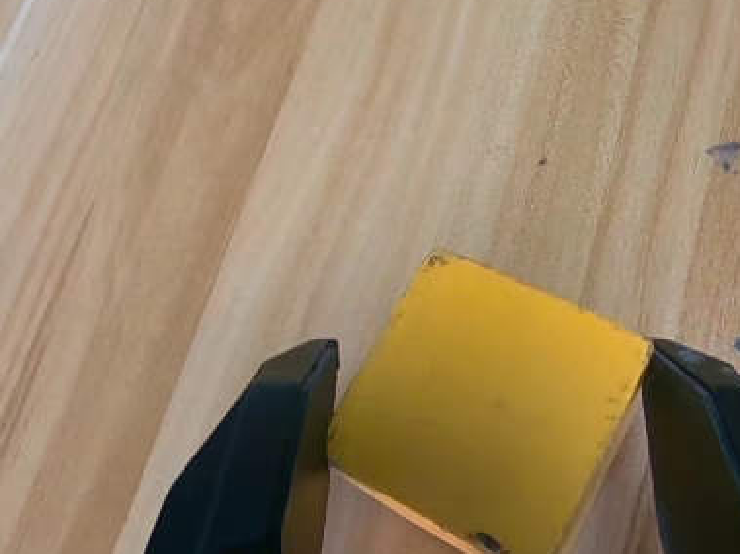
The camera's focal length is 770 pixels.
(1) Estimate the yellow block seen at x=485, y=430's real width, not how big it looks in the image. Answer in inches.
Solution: 1.6
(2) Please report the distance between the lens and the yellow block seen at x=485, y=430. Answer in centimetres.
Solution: 11.5
